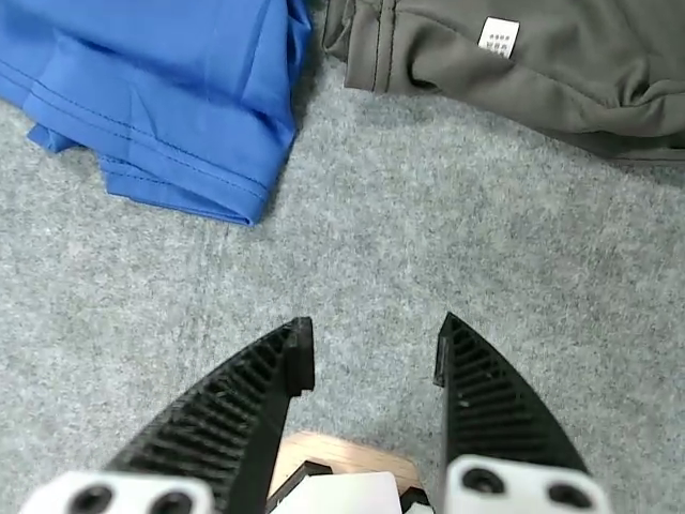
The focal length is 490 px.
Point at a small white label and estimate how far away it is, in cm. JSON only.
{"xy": [497, 34], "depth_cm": 22.9}
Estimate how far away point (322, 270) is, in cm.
23.7
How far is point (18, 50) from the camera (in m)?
0.225
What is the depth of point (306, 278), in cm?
23.7
